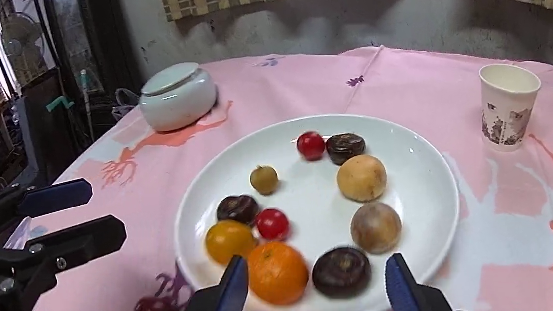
The tomato at x=271, y=221 sits 9.8 inches from the camera.
The larger dark fruit at x=343, y=270 lies at roughly 8.1 inches from the camera.
The distance from the camera to the tan round fruit at x=362, y=176 is 10.6 inches.
The span of the larger dark fruit at x=343, y=270 from edge to edge is 1.6 inches.
